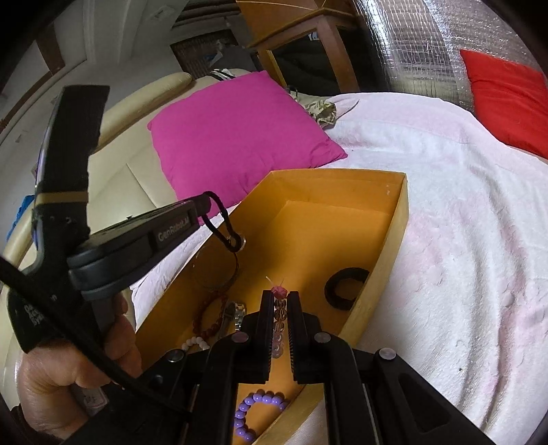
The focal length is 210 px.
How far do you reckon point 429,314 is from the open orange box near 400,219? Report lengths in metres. 0.091
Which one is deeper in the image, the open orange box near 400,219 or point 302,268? point 302,268
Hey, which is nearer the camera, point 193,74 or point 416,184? point 416,184
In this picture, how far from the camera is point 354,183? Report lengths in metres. 0.228
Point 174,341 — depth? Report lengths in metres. 0.231
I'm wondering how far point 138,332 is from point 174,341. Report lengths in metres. 0.053
